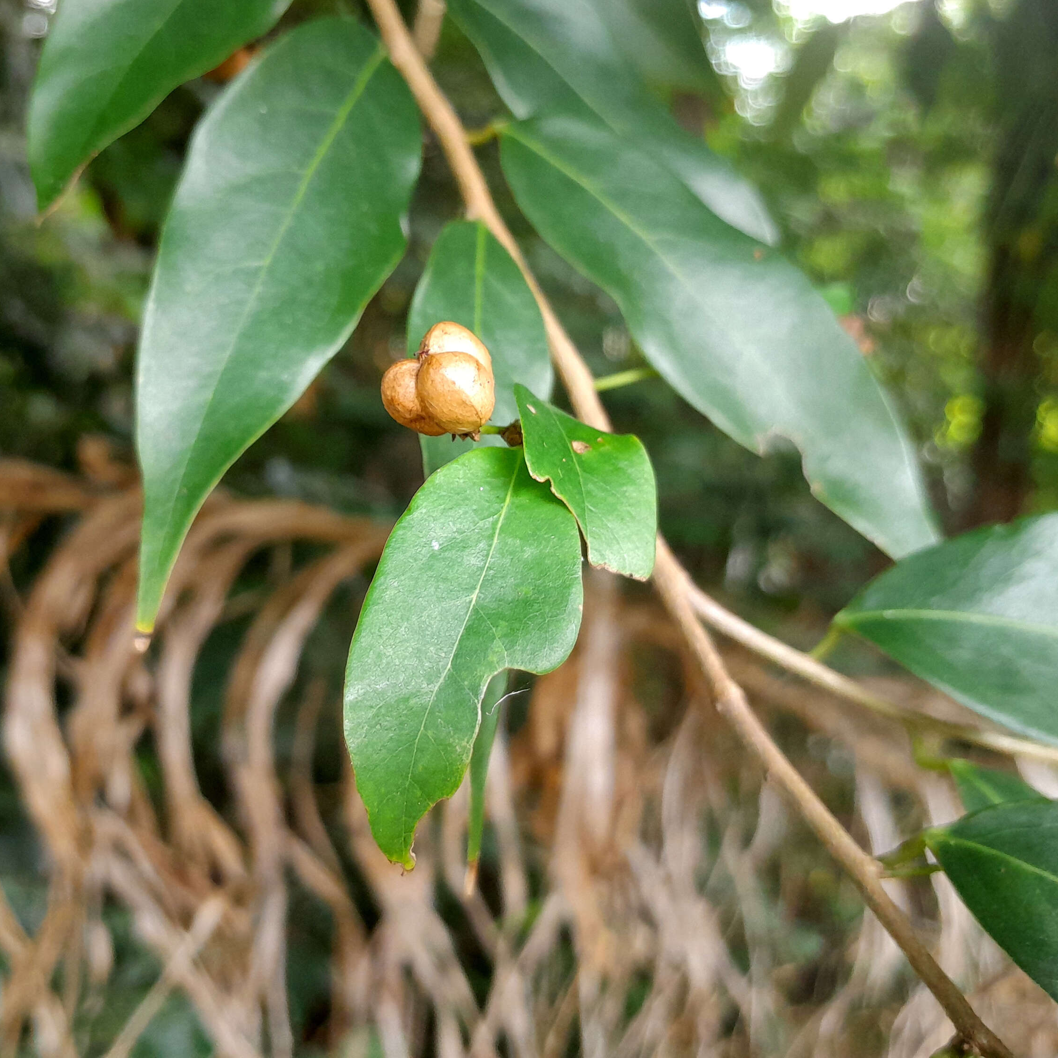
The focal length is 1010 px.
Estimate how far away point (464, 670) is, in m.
0.112
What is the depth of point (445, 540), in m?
0.118
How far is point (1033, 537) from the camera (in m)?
0.164
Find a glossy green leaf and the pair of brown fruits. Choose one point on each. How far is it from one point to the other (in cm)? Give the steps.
Glossy green leaf: at (267, 260), depth ≈ 15.3 cm
Pair of brown fruits: at (442, 383), depth ≈ 11.9 cm
Offset in the image plane ≈ 3.4 cm
Depth offset = 15.3 − 11.9 = 3.4 cm
Total distance = √(offset in the image plane² + depth offset²) = √(3.4² + 3.4²) = 4.8 cm
